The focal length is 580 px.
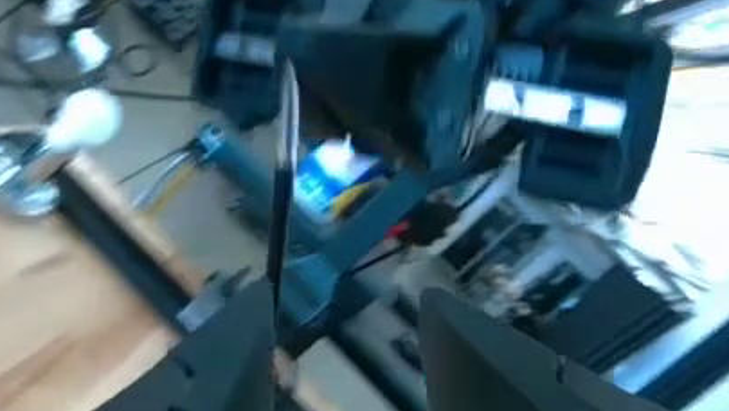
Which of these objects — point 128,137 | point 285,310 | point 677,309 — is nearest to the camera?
point 285,310

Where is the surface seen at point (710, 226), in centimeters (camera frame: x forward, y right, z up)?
(437.6, 242.3, -14.7)

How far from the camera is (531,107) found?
0.705 ft

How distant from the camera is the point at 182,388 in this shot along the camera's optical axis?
2.54 inches

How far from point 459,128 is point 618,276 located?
14.942 ft

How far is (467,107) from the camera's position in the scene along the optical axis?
0.210m

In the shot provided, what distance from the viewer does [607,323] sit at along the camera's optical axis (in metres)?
4.122

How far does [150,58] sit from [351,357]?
459.2 cm

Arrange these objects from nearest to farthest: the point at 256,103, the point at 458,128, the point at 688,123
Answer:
1. the point at 458,128
2. the point at 256,103
3. the point at 688,123

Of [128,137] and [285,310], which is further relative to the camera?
[128,137]

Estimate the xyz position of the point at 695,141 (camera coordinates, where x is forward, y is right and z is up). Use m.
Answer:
(4.459, 2.369, 0.461)

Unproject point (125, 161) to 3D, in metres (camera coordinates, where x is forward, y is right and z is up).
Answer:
(3.198, -1.368, 0.252)

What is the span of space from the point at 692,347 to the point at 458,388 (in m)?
0.689

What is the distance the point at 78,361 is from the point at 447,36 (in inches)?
17.77

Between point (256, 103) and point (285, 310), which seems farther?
point (285, 310)

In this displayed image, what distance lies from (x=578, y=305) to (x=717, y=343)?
4014 mm

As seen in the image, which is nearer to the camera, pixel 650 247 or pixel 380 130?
pixel 380 130

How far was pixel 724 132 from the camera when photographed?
423.5cm

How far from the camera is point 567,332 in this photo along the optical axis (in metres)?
4.331

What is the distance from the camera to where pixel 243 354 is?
0.075m

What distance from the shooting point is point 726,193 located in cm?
434.2

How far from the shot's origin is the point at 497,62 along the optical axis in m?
0.226

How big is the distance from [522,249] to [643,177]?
5.009 m
